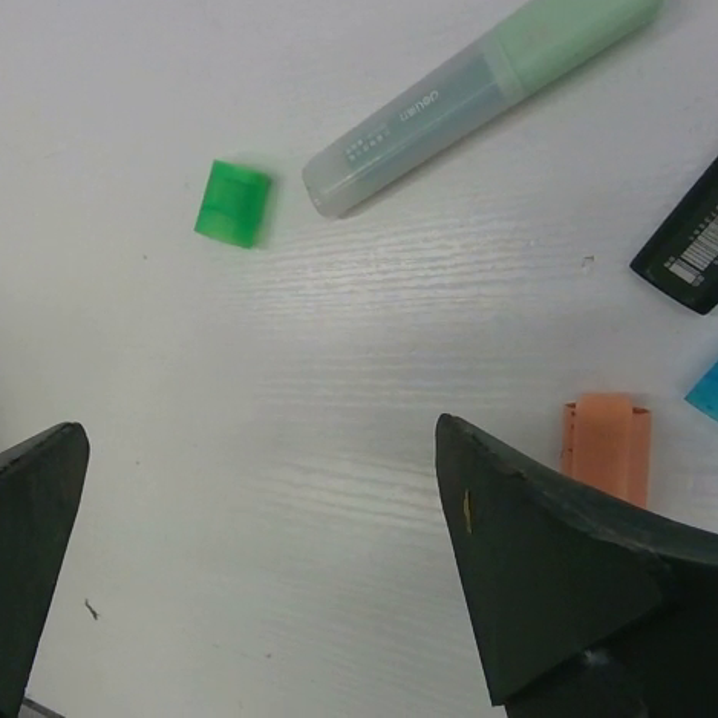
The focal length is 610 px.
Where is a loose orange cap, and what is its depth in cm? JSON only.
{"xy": [607, 446], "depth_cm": 17.1}
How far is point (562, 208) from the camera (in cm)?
18.7
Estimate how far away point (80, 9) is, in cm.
29.6
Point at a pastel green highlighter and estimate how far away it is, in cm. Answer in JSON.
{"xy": [484, 91], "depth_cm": 18.3}
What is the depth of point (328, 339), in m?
0.23
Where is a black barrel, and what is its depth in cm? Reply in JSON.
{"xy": [714, 228], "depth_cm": 15.7}
